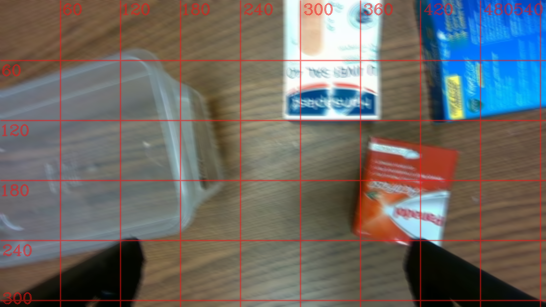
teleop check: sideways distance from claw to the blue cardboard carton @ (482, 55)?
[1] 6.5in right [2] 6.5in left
[1] 6.5in right
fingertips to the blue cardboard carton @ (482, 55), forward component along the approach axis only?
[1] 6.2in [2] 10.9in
[1] 6.2in
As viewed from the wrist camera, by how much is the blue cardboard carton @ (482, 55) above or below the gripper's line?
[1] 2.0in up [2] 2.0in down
[1] 2.0in up
